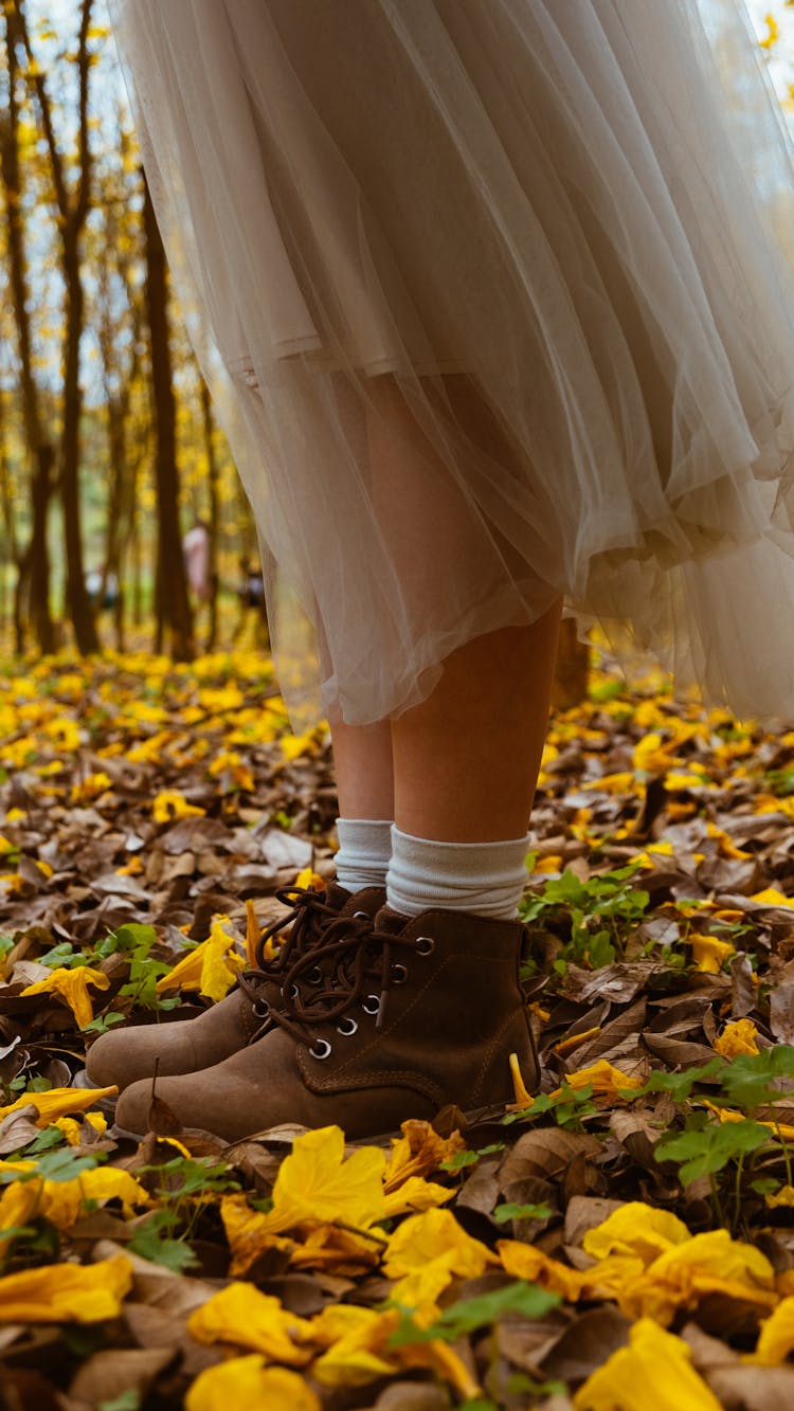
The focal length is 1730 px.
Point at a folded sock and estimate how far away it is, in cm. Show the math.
Position in the image: (455, 875)
Edge pixels: (386, 873), (525, 878)
Size in pixels = sqrt((525 - 386)^2 + (878 - 873)^2) = 139 px
True size: about 8.4 cm
Depth = focal length * true size / size in pixels = 1730 * 8.4 / 139 = 104.5 cm
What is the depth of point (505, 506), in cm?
102.8
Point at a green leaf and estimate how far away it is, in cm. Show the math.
Position in the image: (479, 1314)
Edge pixels: (390, 1339), (557, 1295)
Size in pixels = sqrt((557 - 390)^2 + (1339 - 1295)^2) = 173 px
True size: about 7.6 cm
Depth = focal length * true size / size in pixels = 1730 * 7.6 / 173 = 76.0 cm
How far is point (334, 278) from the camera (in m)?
1.01
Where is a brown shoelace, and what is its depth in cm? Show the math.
Position in the image: (343, 979)
Edge pixels: (281, 1028), (421, 936)
Size in pixels = sqrt((421 - 281)^2 + (1028 - 936)^2) = 168 px
True size: about 10.3 cm
Depth = focal length * true size / size in pixels = 1730 * 10.3 / 168 = 106.1 cm
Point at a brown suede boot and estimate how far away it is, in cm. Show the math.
Position in the image: (373, 1034)
Edge pixels: (127, 1131), (517, 978)
Size in pixels = sqrt((517 - 127)^2 + (1131 - 978)^2) = 419 px
True size: about 25.2 cm
Depth = focal length * true size / size in pixels = 1730 * 25.2 / 419 = 104.0 cm
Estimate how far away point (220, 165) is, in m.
1.04
